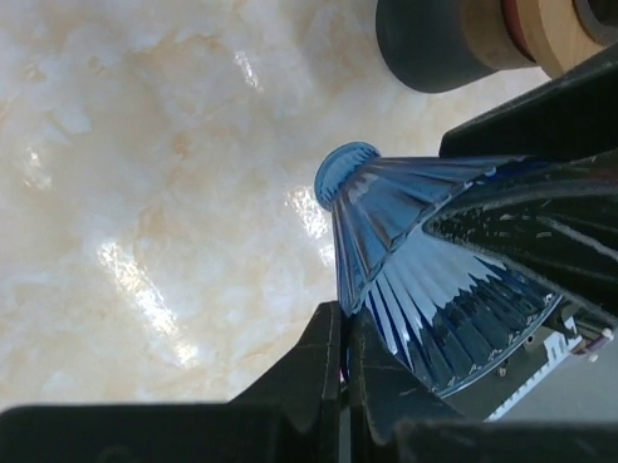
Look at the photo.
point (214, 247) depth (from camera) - 31.1 centimeters
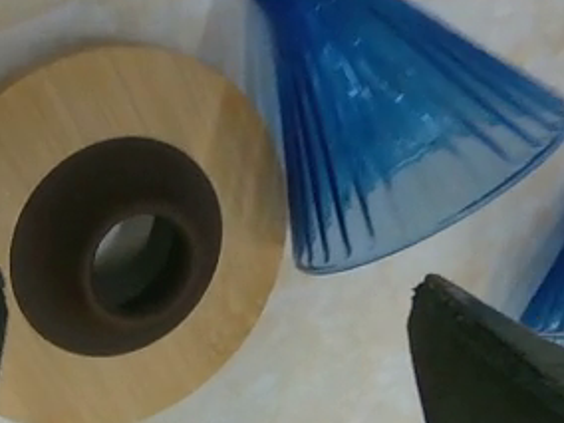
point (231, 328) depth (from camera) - 26.0 centimeters
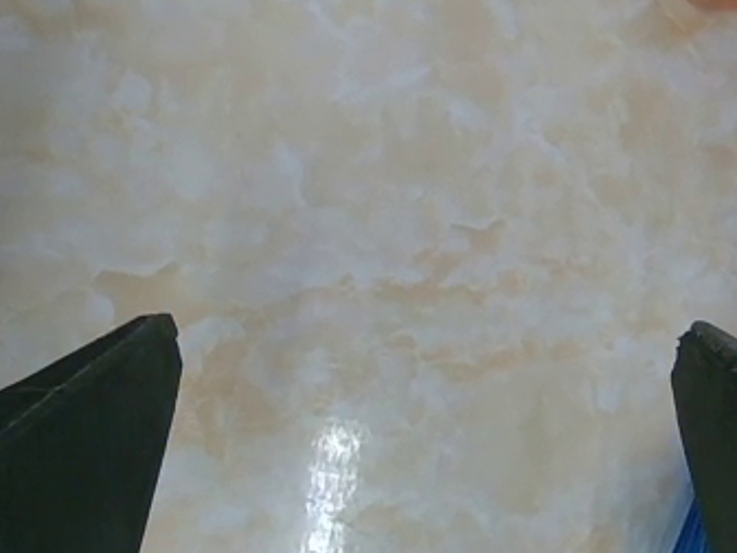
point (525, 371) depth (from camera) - 38.7 centimeters
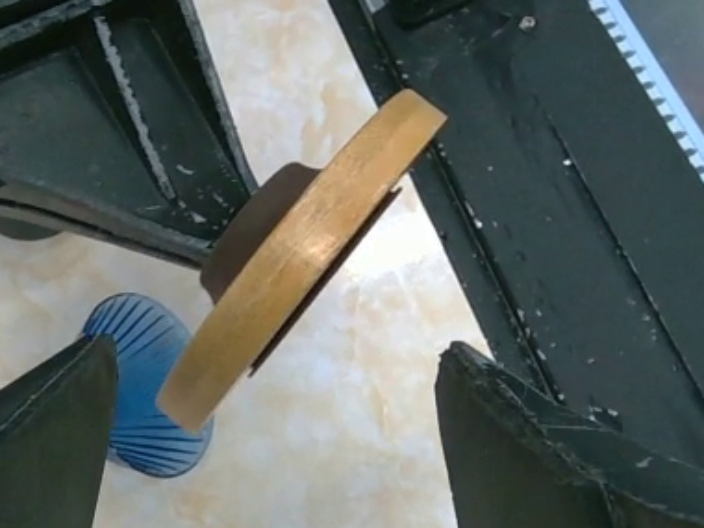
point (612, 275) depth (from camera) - 39.0 centimeters
